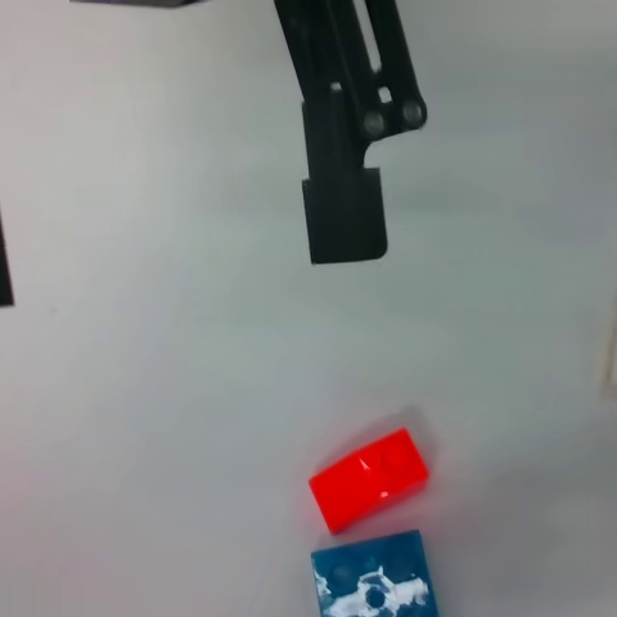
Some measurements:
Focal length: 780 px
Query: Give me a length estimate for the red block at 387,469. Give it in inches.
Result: About 1.2 inches
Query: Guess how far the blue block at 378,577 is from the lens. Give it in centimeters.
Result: About 21.0 centimeters
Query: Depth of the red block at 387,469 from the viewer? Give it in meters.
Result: About 0.215 meters
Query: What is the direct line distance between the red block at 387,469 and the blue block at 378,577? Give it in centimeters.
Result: About 2.8 centimeters
